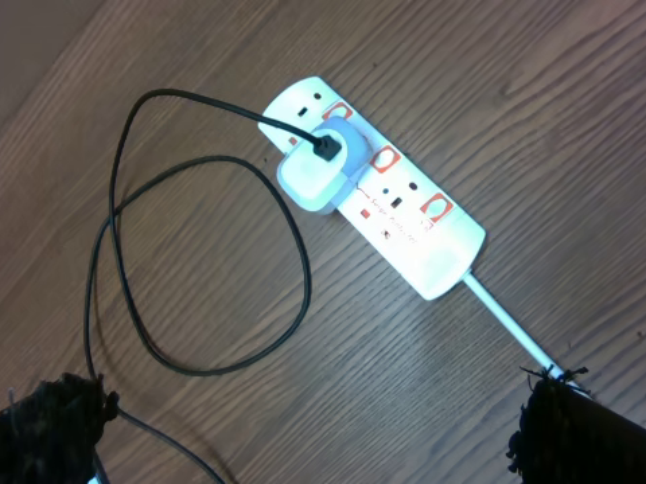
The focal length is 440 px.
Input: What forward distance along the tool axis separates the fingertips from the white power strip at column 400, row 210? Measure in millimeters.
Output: About 230 millimeters along the axis.
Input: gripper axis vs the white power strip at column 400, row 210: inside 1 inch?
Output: no
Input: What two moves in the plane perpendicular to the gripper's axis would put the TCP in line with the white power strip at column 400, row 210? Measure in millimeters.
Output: The gripper should go 59 millimeters right and 43 millimeters down.
